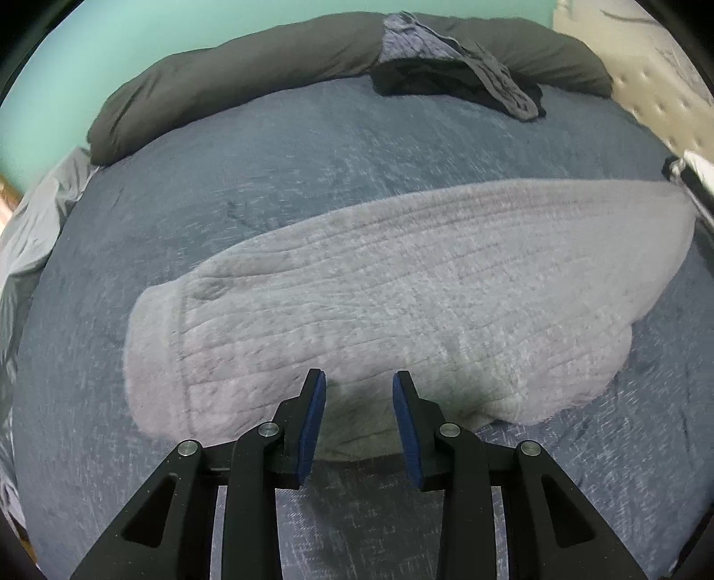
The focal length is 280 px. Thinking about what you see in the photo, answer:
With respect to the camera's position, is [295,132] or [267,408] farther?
[295,132]

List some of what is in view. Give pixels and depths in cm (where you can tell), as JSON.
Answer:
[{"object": "light grey sheet", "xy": [27, 232]}, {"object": "blue bed cover", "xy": [313, 156], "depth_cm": 32.1}, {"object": "grey ribbed knit garment", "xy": [402, 277], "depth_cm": 18.5}, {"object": "dark grey bolster", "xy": [223, 89], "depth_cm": 44.8}]

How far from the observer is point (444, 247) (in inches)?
7.84

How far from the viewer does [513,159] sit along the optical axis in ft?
0.984

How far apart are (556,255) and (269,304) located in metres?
0.230

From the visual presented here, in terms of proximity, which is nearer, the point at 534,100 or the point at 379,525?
the point at 379,525

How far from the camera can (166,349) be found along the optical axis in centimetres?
13.5

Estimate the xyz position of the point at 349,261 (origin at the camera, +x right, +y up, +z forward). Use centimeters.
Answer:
(-0.5, 3.0, 19.2)

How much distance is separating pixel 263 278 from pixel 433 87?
1.778 ft

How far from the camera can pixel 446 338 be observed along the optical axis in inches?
5.75

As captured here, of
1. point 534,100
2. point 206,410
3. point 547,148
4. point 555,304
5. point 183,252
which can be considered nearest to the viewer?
point 206,410

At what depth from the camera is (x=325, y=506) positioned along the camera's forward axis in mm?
138

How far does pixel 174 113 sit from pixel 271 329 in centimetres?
70.7

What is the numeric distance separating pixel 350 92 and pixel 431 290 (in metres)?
0.516

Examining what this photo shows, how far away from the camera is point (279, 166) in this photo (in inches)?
12.58

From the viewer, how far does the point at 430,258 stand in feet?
0.638

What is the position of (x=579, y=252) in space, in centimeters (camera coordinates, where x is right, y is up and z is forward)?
(20.3, 4.7, 18.8)

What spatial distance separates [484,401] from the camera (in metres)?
0.130
